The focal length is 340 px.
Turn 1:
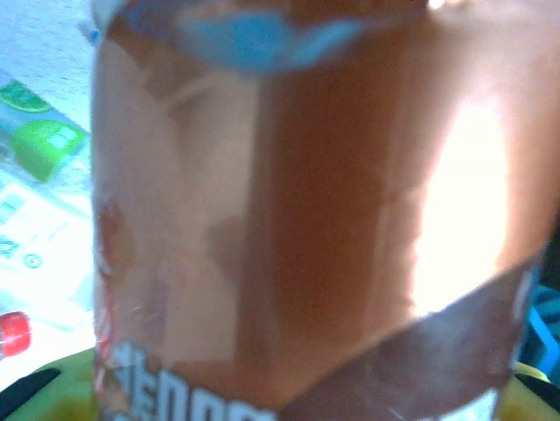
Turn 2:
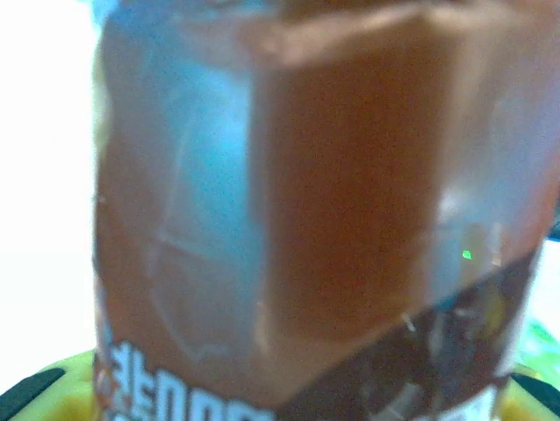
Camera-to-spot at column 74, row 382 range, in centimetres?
6.2 centimetres or so.

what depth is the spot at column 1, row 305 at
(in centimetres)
The spot at column 1, row 305 sits about 28.9 centimetres away.

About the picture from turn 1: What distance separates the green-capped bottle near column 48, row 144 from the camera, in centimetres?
30.1 centimetres, roughly.

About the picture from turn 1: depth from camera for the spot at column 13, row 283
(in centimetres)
Maybe 24.2 centimetres.

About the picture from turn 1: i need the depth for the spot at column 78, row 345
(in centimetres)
That's 29.4 centimetres.

